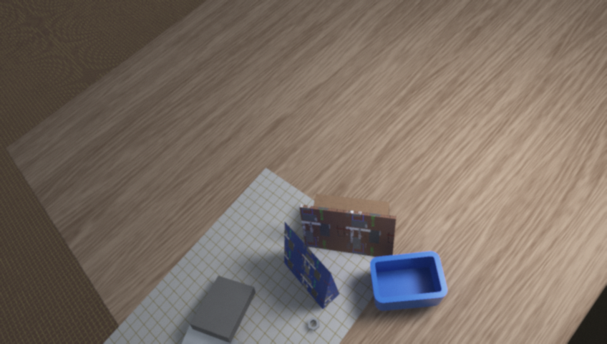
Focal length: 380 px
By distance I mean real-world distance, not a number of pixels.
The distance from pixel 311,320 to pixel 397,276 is 0.15 m.
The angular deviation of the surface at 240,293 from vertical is 73 degrees.
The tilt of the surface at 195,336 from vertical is 90 degrees.
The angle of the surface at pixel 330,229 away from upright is 19 degrees.
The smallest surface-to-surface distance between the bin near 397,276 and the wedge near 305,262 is 0.05 m.
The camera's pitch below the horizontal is 58 degrees.
